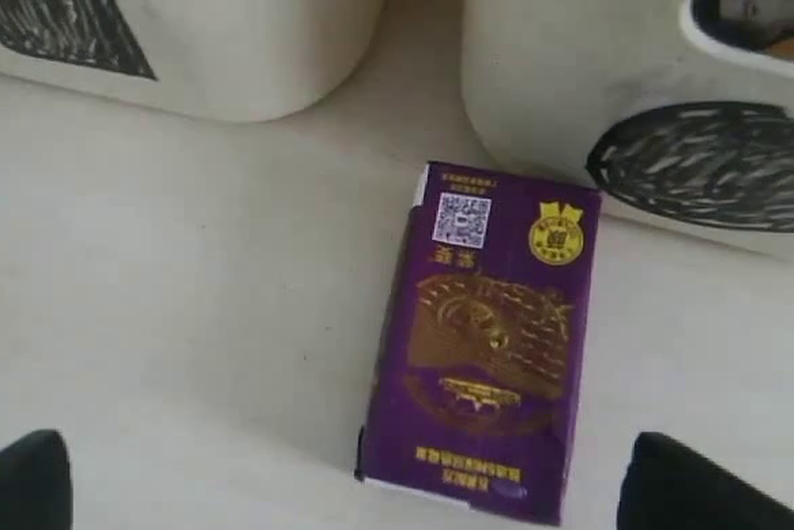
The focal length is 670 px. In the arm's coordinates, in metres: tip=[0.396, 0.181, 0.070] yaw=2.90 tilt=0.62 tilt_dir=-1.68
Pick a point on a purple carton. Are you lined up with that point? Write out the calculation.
Purple carton: at (474, 398)
Going straight down, the gripper lands at: (366, 475)
Offset right in the image ≈ 0.026 m
Offset up in the image ≈ 0.019 m
Image right, in the arm's axes = (cos(yaw), sin(yaw)) = (cos(2.90), sin(2.90)) = (-0.971, 0.239)
Image up, in the arm's axes = (-sin(yaw), cos(yaw)) = (-0.239, -0.971)
Move = offset right · image right + offset up · image up = 0.026 · (-0.971, 0.239) + 0.019 · (-0.239, -0.971) = (-0.030, -0.012) m
Goal = tip + move = (0.396, 0.181) + (-0.030, -0.012) = (0.366, 0.169) m
Length of the move = √((-0.030)² + (-0.012)²) = 0.032 m
Lined up (within 0.02 m)? 0.032 ≥ 0.02, so no
